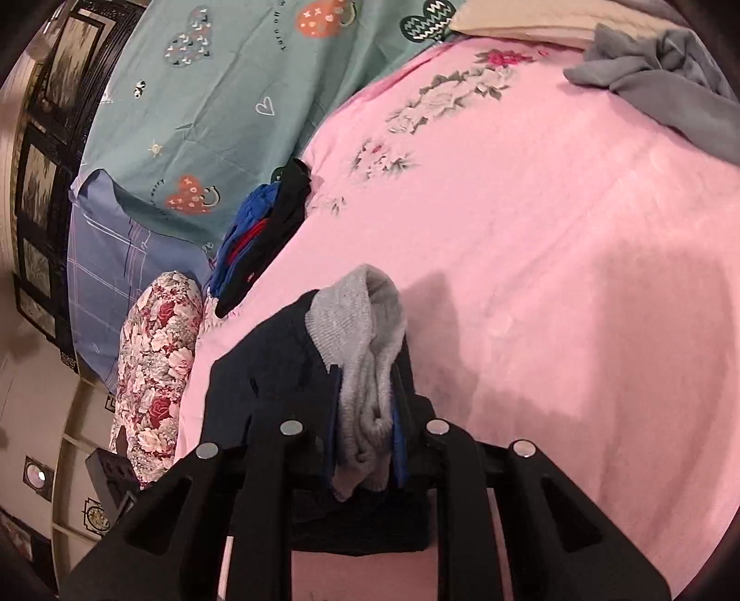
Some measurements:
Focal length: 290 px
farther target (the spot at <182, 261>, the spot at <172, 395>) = spot at <182, 261>
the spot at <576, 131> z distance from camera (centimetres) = 14.2
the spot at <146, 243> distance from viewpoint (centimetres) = 68.7
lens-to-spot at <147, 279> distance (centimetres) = 79.1
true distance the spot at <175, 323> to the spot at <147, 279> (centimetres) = 33.1
